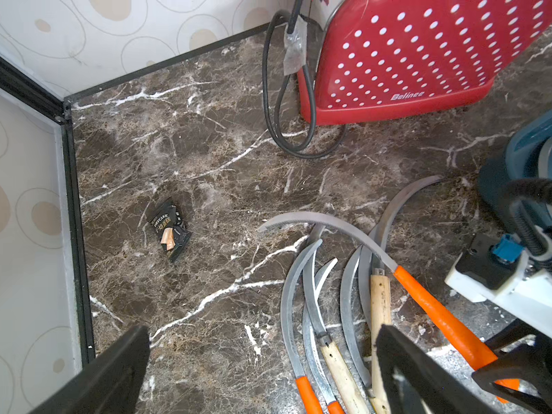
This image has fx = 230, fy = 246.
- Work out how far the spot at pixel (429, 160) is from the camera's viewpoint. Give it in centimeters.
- 36.2 centimeters
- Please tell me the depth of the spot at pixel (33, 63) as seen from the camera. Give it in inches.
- 15.0 inches
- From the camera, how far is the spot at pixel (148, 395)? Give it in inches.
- 12.1 inches
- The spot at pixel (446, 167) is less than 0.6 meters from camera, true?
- Yep
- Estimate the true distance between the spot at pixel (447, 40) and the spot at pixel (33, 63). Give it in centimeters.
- 62.1 centimeters
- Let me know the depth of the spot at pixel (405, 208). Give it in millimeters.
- 348 millimeters
